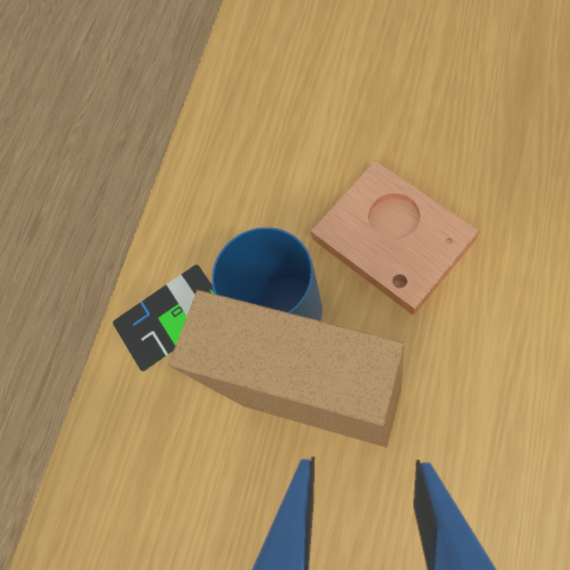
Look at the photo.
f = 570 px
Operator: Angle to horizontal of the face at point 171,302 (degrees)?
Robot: Around 0 deg
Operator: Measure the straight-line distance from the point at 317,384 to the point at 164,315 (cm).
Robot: Around 23.5 centimetres
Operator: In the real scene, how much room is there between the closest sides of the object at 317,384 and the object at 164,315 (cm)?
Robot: Around 4.7 centimetres
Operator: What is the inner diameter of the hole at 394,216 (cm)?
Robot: Around 4.3 centimetres
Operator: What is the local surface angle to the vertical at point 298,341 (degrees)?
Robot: Around 90 deg
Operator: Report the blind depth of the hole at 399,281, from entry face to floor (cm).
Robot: Around 1.5 centimetres
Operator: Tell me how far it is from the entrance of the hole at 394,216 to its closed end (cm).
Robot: Around 0.9 centimetres
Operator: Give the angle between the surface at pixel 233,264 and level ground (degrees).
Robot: Around 88 deg
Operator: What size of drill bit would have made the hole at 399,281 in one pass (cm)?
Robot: Around 1.2 centimetres
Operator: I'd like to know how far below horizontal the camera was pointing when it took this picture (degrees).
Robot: Around 68 deg
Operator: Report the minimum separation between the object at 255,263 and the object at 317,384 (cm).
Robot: Around 0.4 centimetres
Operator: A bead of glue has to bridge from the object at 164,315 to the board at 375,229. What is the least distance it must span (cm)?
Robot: Around 9.1 centimetres
